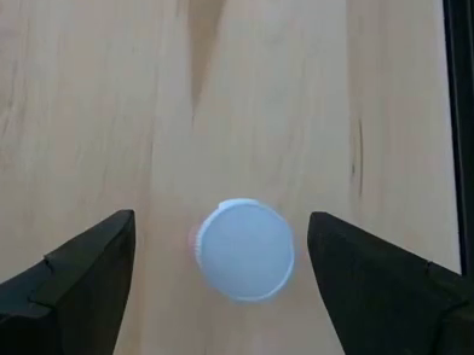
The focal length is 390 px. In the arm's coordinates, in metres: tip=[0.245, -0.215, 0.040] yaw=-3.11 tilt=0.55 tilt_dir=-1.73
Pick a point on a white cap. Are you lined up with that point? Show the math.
White cap: pixel (243, 243)
Going straight down, the gripper lands at: (229, 230)
Offset right in the image ≈ 0.003 m
Offset up in the image ≈ -0.004 m
Image right, in the arm's axes = (cos(yaw), sin(yaw)) = (cos(-3.11), sin(-3.11)) = (-1.000, -0.032)
Image up, in the arm's axes = (-sin(yaw), cos(yaw)) = (0.032, -1.000)
Move = offset right × image right + offset up × image up = 0.003 × (-1.000, -0.032) + (-0.004) × (0.032, -1.000) = (-0.003, 0.004) m
Target = tip + move = (0.245, -0.215) + (-0.003, 0.004) = (0.242, -0.211) m
Length of the move = √((-0.003)² + 0.004²) = 0.005 m
Lined up (within 0.02 m)? 0.005 < 0.02, so yes
